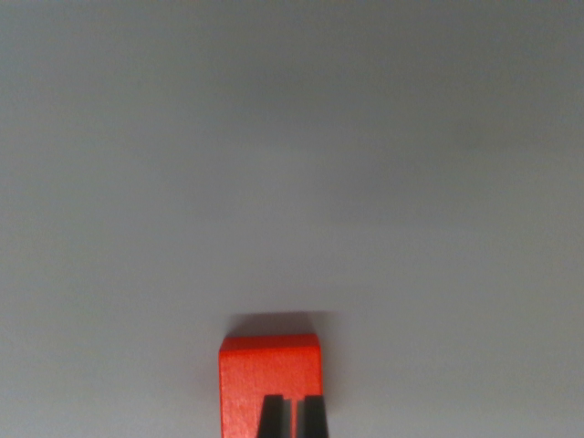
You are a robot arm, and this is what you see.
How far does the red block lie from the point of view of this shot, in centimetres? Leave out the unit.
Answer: 24.3
